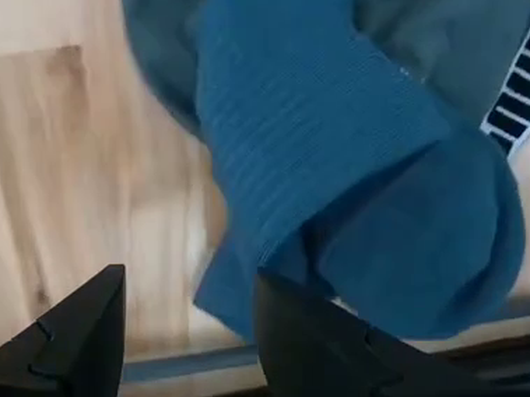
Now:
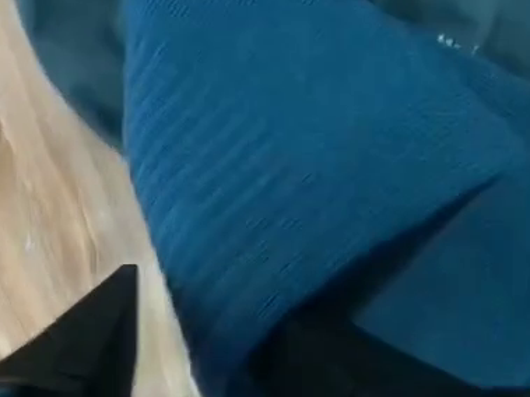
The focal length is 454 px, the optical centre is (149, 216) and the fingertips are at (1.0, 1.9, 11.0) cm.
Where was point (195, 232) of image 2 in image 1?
[256, 161]
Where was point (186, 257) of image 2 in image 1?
[247, 180]
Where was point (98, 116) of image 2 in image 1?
[162, 86]
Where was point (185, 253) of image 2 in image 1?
[247, 176]
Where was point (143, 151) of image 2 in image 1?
[212, 100]
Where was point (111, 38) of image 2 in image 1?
[182, 34]
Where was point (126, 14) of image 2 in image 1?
[205, 15]
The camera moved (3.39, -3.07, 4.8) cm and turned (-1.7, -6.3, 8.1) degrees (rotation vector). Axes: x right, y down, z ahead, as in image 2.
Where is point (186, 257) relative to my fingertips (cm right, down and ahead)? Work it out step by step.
Same point in image 1: (247, 180)
Lens distortion: small
Without the rotation = (247, 180) rotated by (1.7, 6.3, -8.1) degrees = (294, 148)
Shift in y = 148 - 257 = -109 px
Pixels from centre = 148 - 216 = -68 px
Depth = (focal length * move down - pixels from centre * move ahead) / shift = (454 * (-3.07) - (-68) * 4.8) / (-109) = (-1393.78 - (-326.4)) / (-109) = -1067.38 / (-109) = 9.8 cm
Right of the camera = (x - centre x) * depth / focal length = (186 - 149) * 9.8 / 454 = 0.8 cm
Down from the camera = (y - centre y) * depth / focal length = (257 - 216) * 9.8 / 454 = 0.9 cm
Offset = (right, down, depth) - fingertips = (0.8, 0.9, 9.8) - (1.0, 1.9, 11.0) = (-0.2, -1.0, -1.2) cm
Between the fingers? maybe
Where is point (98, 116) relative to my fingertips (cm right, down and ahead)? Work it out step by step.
Same point in image 1: (162, 86)
Lens distortion: small
Without the rotation = (162, 86) rotated by (1.7, 6.3, -8.1) degrees = (193, 66)
Shift in x = 193 - 98 = 95 px
Pixels from centre = 193 - 149 = 44 px
Depth = (focal length * move right - pixels from centre * move ahead) / shift = (454 * 3.39 - 44 * 4.8) / 95 = (1539.06 - 211.2) / 95 = 1327.86 / 95 = 14.0 cm
Right of the camera = (x - centre x) * depth / focal length = (98 - 149) * 14.0 / 454 = -1.6 cm
Down from the camera = (y - centre y) * depth / focal length = (116 - 216) * 14.0 / 454 = -3.1 cm
Offset = (right, down, depth) - fingertips = (-1.6, -3.1, 14.0) - (1.0, 1.9, 11.0) = (-2.6, -5.0, 3.0) cm
Between the fingers? no
